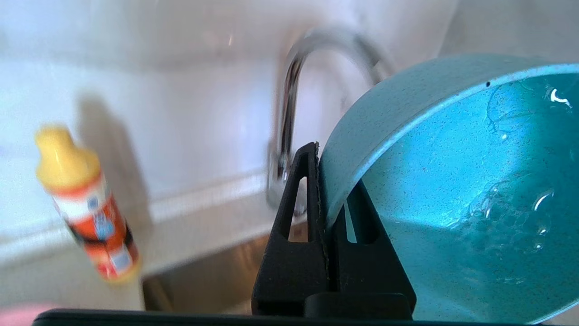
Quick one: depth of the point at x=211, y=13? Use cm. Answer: approx. 40.1cm
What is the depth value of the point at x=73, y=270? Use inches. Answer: approx. 17.3in
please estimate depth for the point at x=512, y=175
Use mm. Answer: approx. 136mm
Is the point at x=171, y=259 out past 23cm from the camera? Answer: yes
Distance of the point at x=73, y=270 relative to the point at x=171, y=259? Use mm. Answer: approx. 143mm
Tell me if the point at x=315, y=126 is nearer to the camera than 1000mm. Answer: yes
